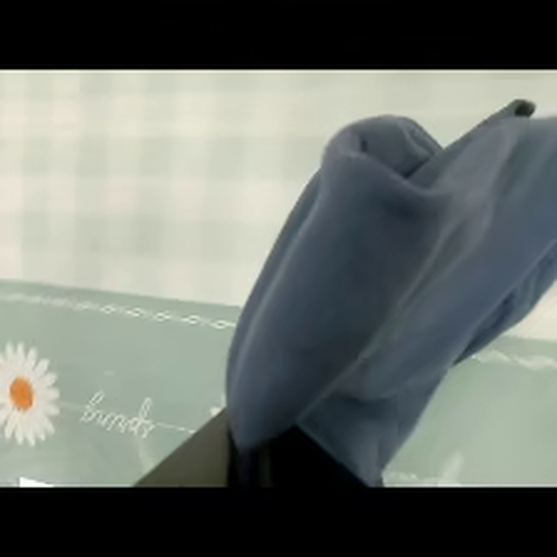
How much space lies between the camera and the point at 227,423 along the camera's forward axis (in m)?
0.17

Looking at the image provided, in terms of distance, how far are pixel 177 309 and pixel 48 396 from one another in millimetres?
215

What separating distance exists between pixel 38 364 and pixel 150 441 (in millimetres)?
173

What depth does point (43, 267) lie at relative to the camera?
0.66 metres

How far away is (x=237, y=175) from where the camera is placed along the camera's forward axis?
1.777 ft

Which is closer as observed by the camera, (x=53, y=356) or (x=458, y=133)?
(x=458, y=133)

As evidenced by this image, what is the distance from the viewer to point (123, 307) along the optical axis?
2.030ft

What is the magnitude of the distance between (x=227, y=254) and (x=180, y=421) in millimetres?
186

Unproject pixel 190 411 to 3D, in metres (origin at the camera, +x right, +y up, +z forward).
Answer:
(-0.054, -0.107, 0.598)

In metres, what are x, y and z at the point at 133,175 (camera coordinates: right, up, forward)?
(-0.113, 0.140, 0.592)

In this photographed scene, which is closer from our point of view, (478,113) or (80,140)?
(478,113)

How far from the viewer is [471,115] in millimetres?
447

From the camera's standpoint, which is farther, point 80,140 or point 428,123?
point 80,140

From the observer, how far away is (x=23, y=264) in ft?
2.21

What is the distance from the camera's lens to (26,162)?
25.73 inches

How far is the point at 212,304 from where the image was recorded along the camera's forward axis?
1.873 feet

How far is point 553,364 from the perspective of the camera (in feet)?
1.47

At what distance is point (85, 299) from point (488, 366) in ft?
1.37

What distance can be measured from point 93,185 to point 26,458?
1.147 ft

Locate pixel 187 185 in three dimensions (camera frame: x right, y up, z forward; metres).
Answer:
(-0.054, 0.124, 0.566)

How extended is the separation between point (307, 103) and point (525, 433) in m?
0.33
